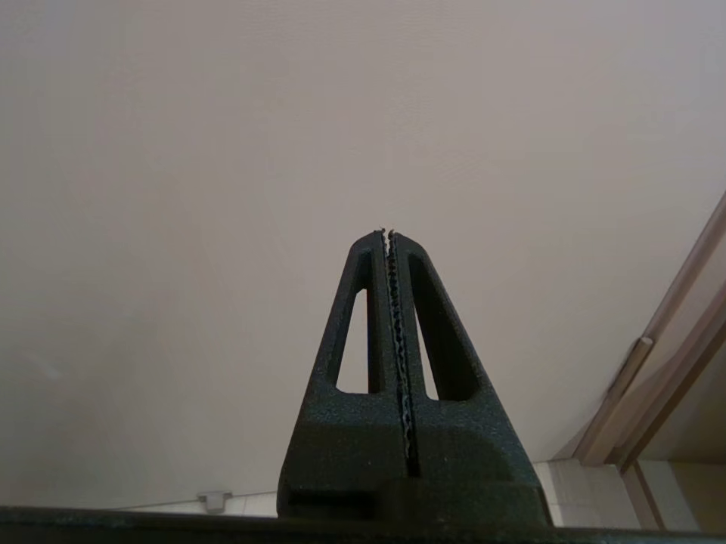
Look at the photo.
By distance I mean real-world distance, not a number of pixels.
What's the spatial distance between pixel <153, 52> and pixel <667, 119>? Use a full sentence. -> Pixel <153, 52> and pixel <667, 119> are 40.8 centimetres apart.
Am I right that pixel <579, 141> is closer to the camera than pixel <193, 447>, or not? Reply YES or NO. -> YES.
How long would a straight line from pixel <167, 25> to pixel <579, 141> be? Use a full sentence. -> Going straight from pixel <167, 25> to pixel <579, 141> covers 33.3 centimetres.
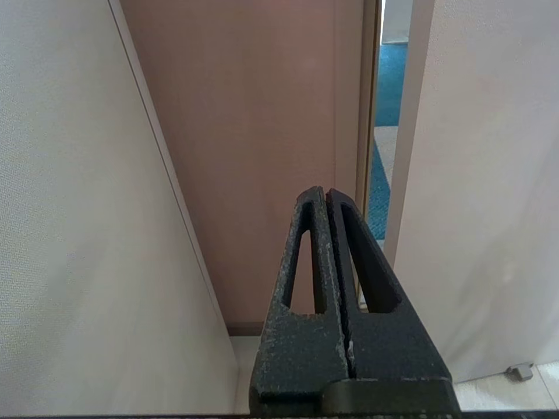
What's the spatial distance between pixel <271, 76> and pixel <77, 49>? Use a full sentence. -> Pixel <271, 76> and pixel <77, 49> are 28.0 centimetres apart.
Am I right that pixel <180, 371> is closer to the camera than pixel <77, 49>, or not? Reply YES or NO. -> NO.
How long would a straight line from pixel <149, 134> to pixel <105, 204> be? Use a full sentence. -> Going straight from pixel <149, 134> to pixel <105, 204> covers 18.7 centimetres.
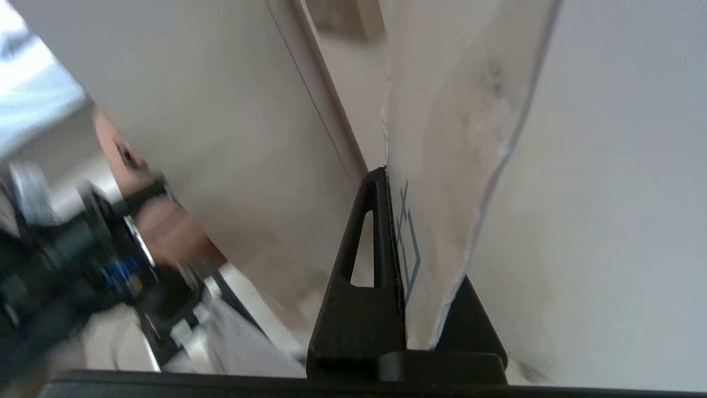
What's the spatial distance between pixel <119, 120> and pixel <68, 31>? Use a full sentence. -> Pixel <119, 120> and pixel <68, 31> are 13.7 centimetres apart.
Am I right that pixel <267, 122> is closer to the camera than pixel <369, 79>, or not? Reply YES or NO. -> NO.
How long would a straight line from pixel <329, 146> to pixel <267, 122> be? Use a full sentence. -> Going straight from pixel <329, 146> to pixel <267, 122> covers 16.2 centimetres.
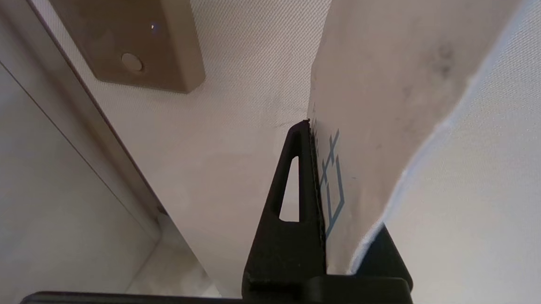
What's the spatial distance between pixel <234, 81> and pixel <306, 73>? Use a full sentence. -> Pixel <234, 81> and pixel <306, 73> are 5.4 centimetres apart.
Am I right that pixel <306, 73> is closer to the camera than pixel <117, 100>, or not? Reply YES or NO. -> YES.
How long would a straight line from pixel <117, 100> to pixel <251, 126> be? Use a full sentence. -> Going straight from pixel <117, 100> to pixel <251, 126> covers 11.9 centimetres.
